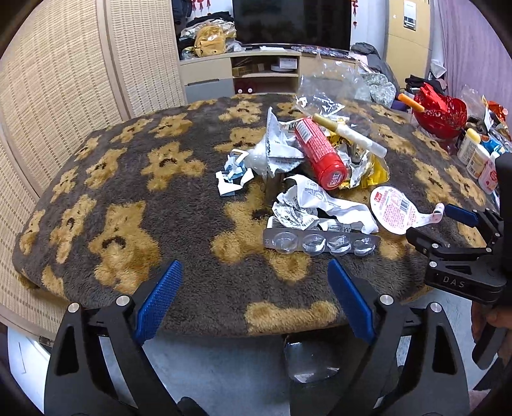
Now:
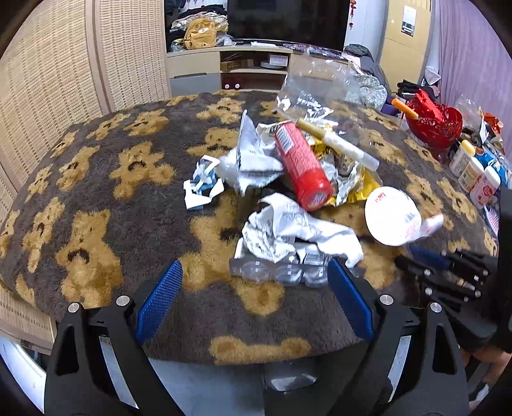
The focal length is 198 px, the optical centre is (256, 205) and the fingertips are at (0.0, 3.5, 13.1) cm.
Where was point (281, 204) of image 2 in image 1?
[303, 181]
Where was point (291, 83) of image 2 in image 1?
[306, 83]
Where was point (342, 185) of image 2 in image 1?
[355, 170]
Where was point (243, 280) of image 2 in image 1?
[275, 251]
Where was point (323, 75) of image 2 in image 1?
[333, 76]
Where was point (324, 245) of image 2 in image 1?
[342, 218]
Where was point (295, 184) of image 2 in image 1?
[315, 168]
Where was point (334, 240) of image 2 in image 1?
[351, 213]
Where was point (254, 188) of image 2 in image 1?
[280, 172]
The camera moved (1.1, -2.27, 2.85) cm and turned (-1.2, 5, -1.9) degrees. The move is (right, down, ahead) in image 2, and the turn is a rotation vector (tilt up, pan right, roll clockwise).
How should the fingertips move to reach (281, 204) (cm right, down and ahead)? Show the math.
In image 1: (303, 181)
Lens distortion: small
With the camera's turn undone = (303, 181) rotated by (1.2, -5, 1.9) degrees = (286, 178)
Shift in y = 178 - 204 = -26 px
Pixels from centre = 178 - 205 = -27 px
Depth = (focal length * move down - pixels from centre * move ahead) / shift = (198 * (-2.27) - (-27) * 2.85) / (-26) = (-449.46 - (-76.95)) / (-26) = -372.51 / (-26) = 14.3 cm
Right of the camera = (x - centre x) * depth / focal length = (281 - 256) * 14.3 / 198 = 1.8 cm
Down from the camera = (y - centre y) * depth / focal length = (204 - 205) * 14.3 / 198 = -0.1 cm
From the fingertips = (right, down, depth) - fingertips = (1.8, -0.1, 14.3) - (0.0, 3.5, 13.1) = (1.8, -3.6, 1.2) cm
Between the fingers? no
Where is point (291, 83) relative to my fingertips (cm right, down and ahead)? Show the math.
In image 1: (306, 83)
Lens distortion: too large to triangulate
Depth ≈ 18.6 cm
Right of the camera ≈ 3.8 cm
Down from the camera ≈ -13.5 cm
From the fingertips = (right, down, depth) - fingertips = (3.8, -13.5, 18.6) - (0.0, 3.5, 13.1) = (3.8, -17.0, 5.5) cm
Between the fingers? no
